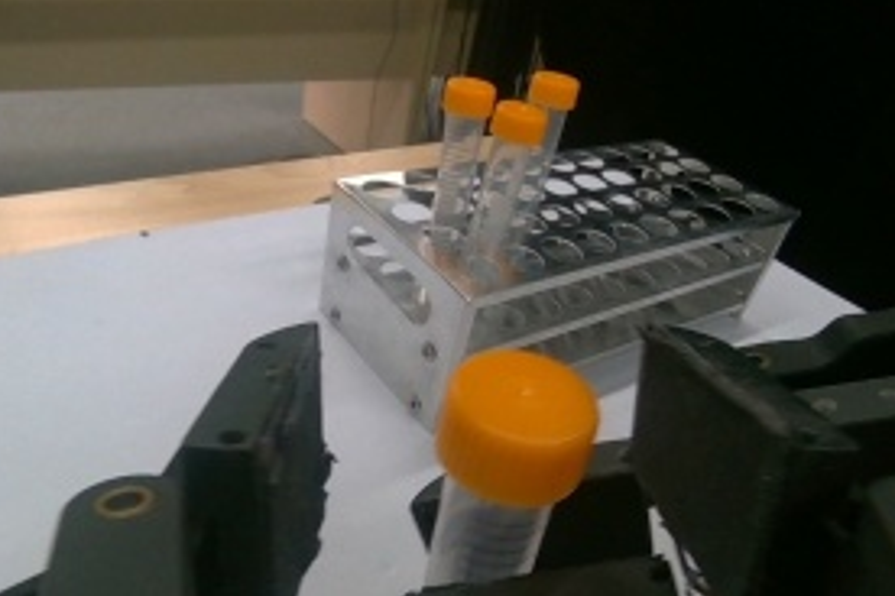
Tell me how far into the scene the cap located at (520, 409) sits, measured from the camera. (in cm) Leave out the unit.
9.3
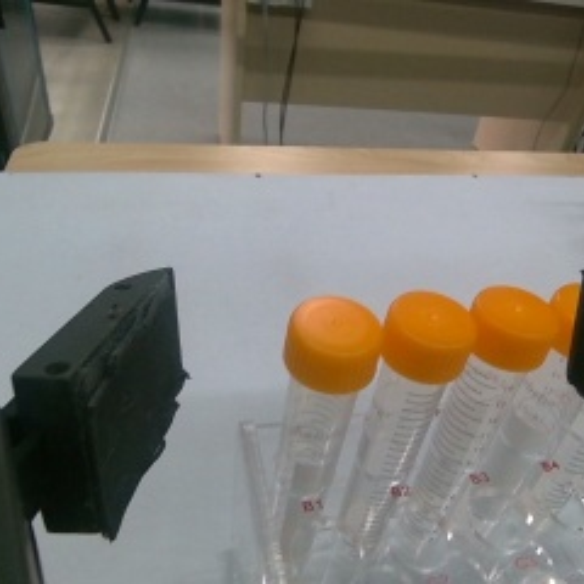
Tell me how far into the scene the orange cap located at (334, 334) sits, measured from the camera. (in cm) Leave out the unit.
11.0
